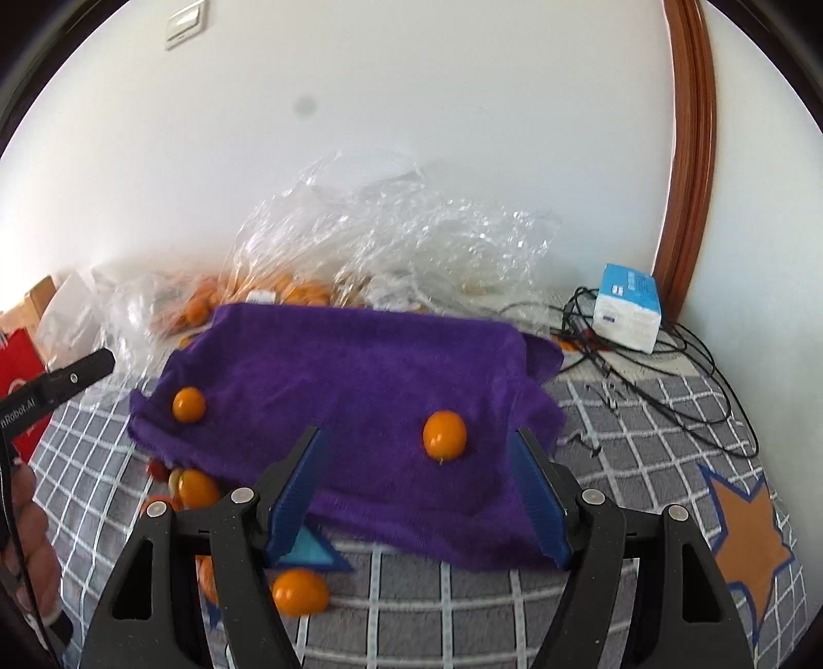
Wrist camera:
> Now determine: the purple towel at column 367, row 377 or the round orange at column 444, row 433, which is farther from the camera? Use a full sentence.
Measured from the camera, the farther of the purple towel at column 367, row 377 and the round orange at column 444, row 433 is the purple towel.
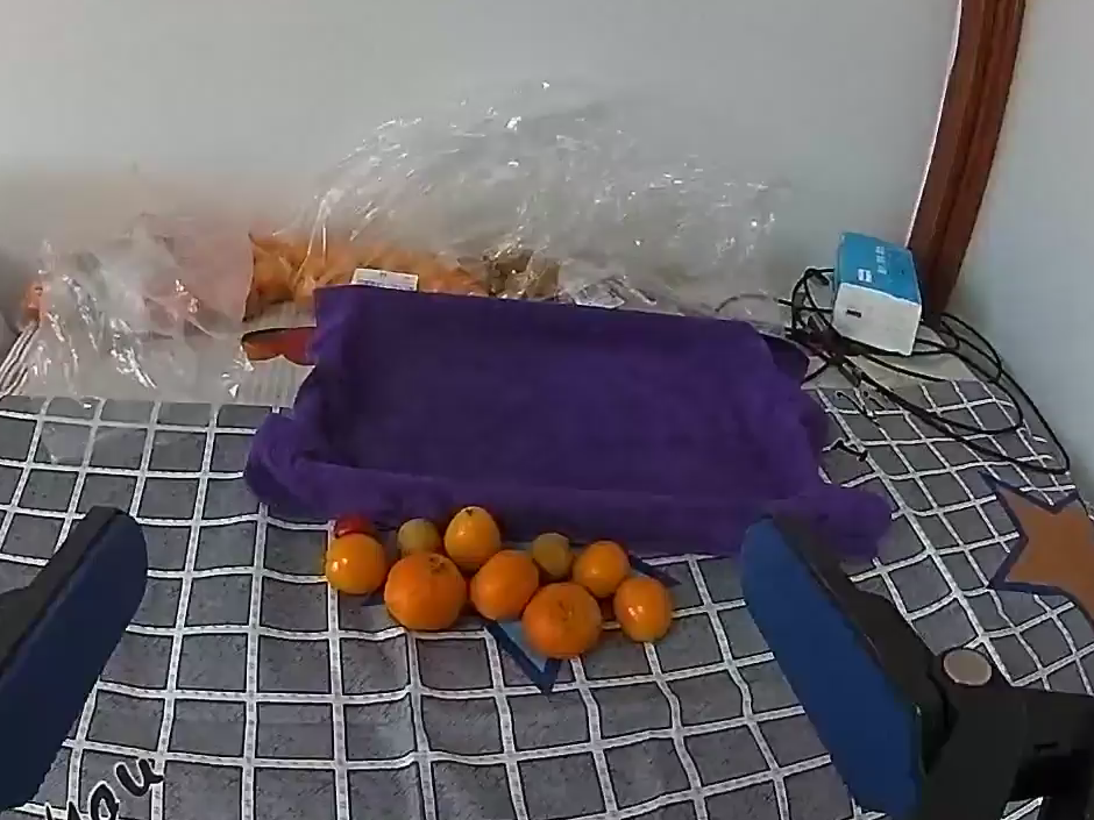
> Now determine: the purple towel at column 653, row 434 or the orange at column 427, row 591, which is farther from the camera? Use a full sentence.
Measured from the camera, the farther of the purple towel at column 653, row 434 and the orange at column 427, row 591 is the purple towel.
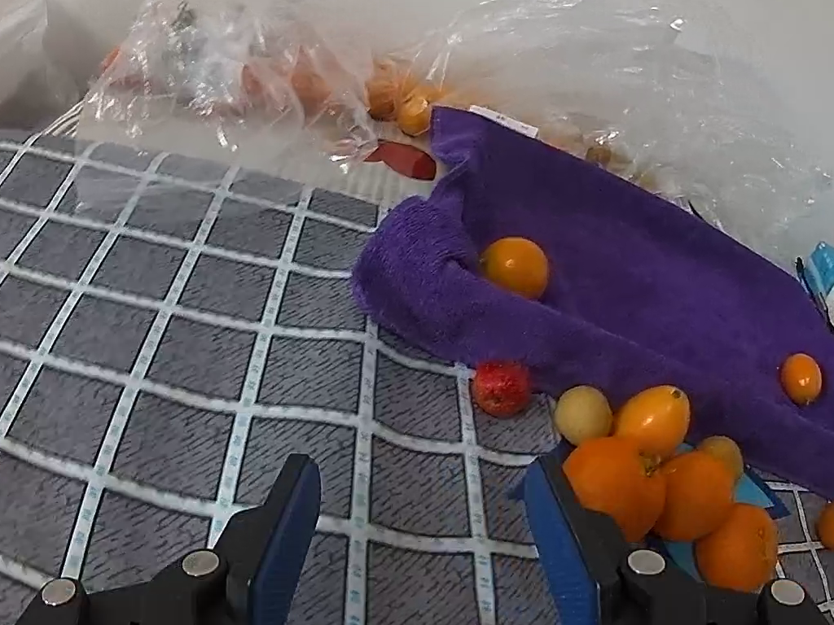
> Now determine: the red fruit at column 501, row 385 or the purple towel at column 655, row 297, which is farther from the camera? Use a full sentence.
Measured from the camera, the farther of the red fruit at column 501, row 385 and the purple towel at column 655, row 297 is the purple towel.
